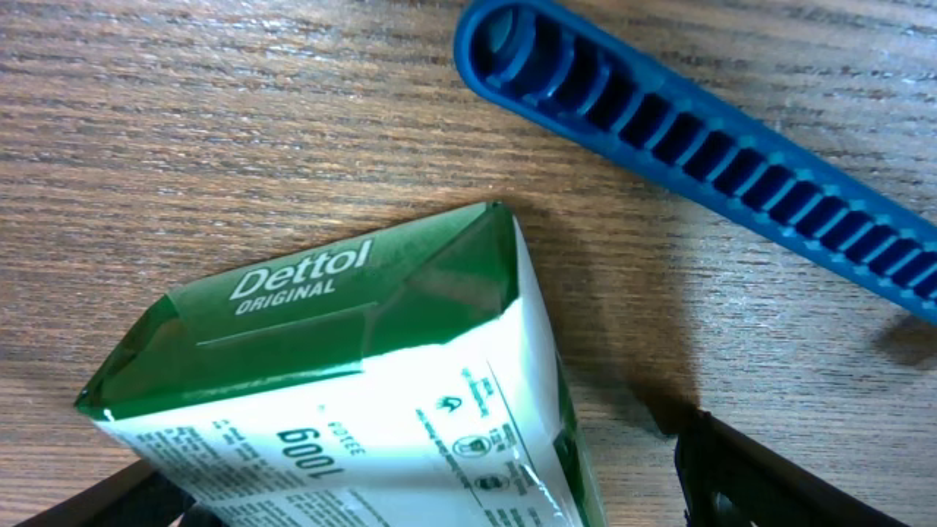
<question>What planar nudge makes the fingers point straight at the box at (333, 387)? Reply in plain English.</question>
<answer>Approximately 0.014 m left and 0.036 m up.</answer>
